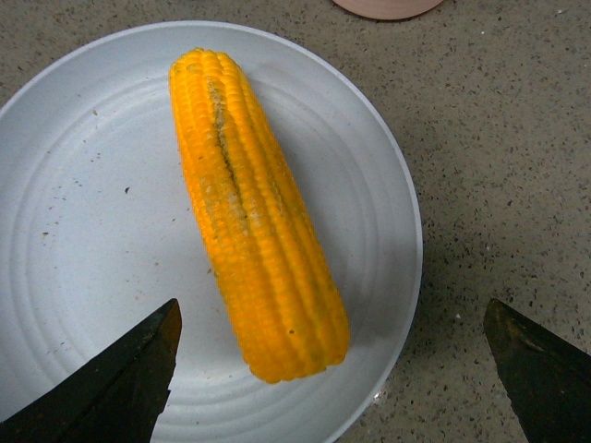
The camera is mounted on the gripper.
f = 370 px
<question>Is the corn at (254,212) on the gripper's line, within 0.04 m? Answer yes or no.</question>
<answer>Yes.</answer>
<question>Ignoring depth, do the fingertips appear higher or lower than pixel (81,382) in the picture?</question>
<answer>Higher.</answer>
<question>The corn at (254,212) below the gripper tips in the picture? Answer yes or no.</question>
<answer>No.</answer>
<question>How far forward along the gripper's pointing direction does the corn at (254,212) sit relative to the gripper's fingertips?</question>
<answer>5.3 cm.</answer>
